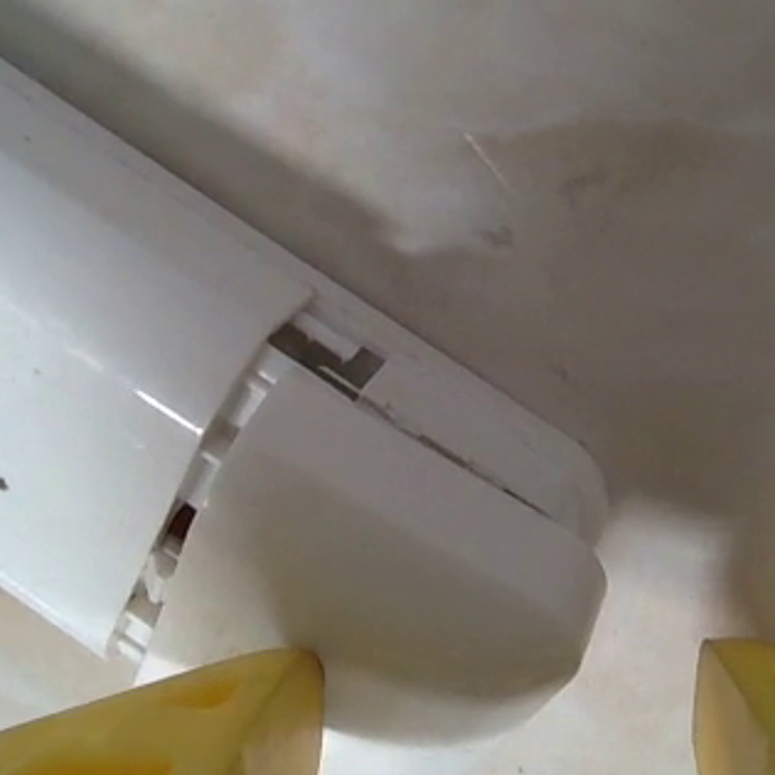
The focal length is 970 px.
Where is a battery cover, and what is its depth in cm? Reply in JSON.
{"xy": [429, 569], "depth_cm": 8.6}
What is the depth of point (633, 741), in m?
0.108
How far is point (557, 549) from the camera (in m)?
0.088
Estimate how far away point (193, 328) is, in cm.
8.7
